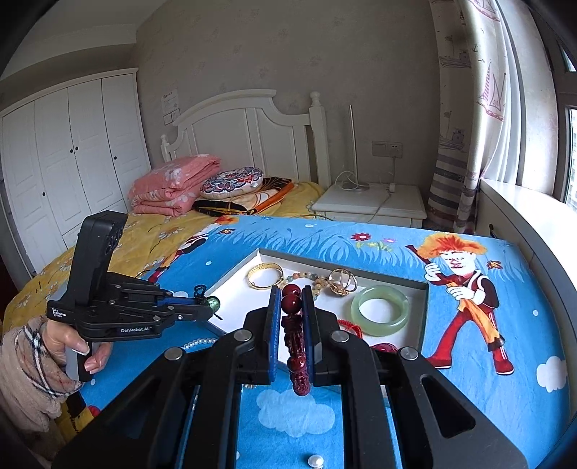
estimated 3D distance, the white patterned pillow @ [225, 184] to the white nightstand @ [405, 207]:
34.8 in
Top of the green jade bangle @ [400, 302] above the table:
0.9 in
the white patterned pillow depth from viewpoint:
43.5 in
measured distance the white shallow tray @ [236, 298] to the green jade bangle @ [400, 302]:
9.4 in
